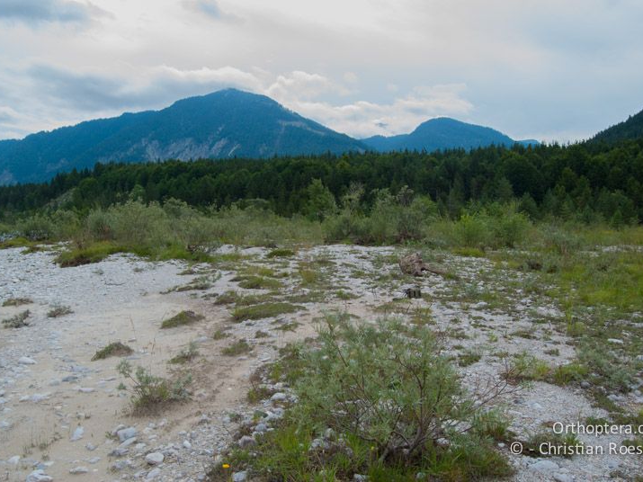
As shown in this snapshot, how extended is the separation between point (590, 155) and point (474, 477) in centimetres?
7636

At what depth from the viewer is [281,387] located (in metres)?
6.03

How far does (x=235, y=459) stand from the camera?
431 cm

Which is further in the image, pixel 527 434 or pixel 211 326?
pixel 211 326

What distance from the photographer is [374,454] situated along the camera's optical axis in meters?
4.08

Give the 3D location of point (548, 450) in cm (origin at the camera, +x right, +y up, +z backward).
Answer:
(221, -205, -438)

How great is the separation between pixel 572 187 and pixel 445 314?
2479 inches

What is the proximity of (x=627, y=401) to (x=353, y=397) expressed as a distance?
366 cm

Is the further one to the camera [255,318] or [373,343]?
[255,318]

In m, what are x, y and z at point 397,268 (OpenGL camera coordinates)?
(2.60, -0.94, -15.11)

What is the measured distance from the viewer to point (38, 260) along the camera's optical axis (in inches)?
712

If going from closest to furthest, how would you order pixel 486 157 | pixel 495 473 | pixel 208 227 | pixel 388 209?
pixel 495 473 < pixel 208 227 < pixel 388 209 < pixel 486 157

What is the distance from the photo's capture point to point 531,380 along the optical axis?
6105mm

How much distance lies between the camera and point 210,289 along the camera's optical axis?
12779mm

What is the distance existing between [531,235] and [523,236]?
1.06 meters

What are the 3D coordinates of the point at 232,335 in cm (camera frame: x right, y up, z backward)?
(-176, -188, -864)

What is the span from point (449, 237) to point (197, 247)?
12.1 m

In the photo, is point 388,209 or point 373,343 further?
point 388,209

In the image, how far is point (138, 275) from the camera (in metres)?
14.7

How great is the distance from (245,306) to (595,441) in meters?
7.72

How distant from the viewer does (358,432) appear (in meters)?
4.13

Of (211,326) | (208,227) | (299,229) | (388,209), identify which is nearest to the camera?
(211,326)

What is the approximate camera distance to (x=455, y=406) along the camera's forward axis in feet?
14.0
